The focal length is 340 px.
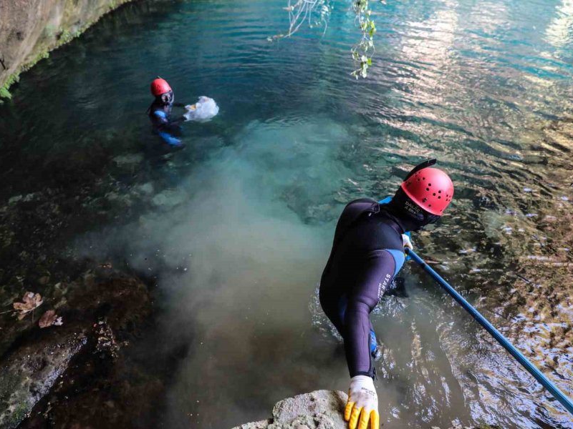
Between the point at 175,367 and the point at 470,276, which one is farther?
the point at 470,276

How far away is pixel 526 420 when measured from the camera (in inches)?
120

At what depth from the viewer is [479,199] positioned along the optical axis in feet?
18.1

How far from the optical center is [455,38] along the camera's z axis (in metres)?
12.3

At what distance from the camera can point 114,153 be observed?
6.88 m

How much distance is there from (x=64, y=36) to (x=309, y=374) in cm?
1387

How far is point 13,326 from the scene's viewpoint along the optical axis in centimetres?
388

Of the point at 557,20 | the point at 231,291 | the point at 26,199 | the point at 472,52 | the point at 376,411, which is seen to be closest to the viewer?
the point at 376,411

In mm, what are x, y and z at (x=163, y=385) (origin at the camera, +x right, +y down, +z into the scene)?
(-1241, 1728, 3422)

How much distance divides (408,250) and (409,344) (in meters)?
1.13

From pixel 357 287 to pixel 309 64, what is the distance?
9.62 metres

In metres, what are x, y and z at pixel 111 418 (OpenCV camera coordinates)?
(-1.63, 1.90, 3.15)

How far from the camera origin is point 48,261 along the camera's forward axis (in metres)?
4.68

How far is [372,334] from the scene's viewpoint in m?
3.42

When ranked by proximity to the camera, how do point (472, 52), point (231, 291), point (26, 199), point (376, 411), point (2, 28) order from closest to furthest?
point (376, 411)
point (231, 291)
point (26, 199)
point (2, 28)
point (472, 52)

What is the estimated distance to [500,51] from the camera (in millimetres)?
11273

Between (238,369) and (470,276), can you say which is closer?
(238,369)

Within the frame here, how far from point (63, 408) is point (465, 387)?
386cm

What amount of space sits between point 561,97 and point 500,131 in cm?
301

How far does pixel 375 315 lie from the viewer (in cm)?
394

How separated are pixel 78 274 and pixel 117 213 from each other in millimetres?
1301

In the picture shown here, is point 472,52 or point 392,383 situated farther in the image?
point 472,52

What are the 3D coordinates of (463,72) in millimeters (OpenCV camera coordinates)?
(5105, -4107, 9781)
